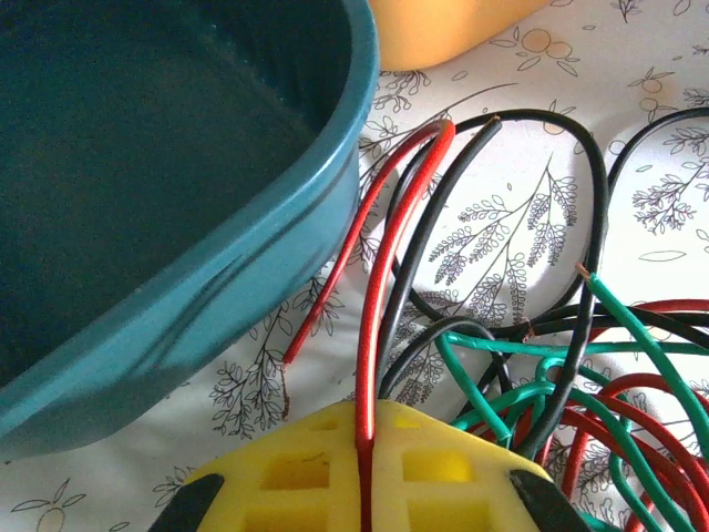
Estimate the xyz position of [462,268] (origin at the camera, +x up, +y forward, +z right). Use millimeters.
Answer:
(-1, 140, 34)

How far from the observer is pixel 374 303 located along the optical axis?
0.074 m

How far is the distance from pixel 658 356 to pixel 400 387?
0.066 m

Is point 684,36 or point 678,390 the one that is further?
point 684,36

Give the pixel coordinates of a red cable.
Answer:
[382, 255]

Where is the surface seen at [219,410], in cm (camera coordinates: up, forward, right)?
(-4.4, 13.2, -4.2)

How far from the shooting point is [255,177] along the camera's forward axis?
159 millimetres

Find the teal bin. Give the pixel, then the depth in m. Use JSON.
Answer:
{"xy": [145, 166], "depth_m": 0.167}

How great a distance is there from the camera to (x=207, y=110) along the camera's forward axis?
17.4 centimetres

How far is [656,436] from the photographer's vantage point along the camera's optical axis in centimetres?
10.2

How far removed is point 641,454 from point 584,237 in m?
0.067

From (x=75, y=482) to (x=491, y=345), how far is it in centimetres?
13.0

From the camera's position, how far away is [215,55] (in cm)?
18.3

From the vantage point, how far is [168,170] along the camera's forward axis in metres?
0.166

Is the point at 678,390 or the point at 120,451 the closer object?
the point at 678,390

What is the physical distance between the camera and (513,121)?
6.27 inches

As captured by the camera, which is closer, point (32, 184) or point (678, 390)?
point (678, 390)

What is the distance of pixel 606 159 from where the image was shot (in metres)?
0.149
